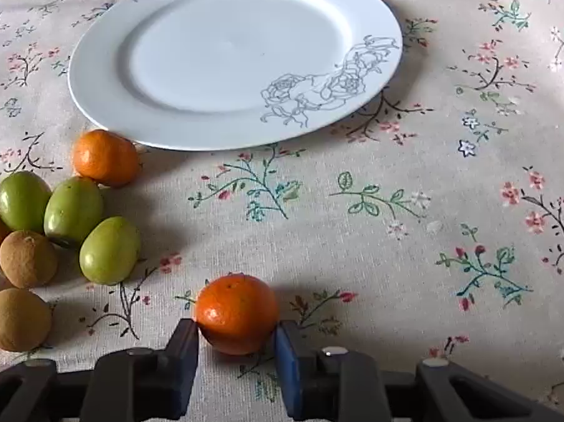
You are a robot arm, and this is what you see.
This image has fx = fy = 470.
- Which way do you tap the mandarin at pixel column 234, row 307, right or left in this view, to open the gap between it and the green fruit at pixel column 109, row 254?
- right
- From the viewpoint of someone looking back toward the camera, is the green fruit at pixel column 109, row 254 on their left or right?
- right
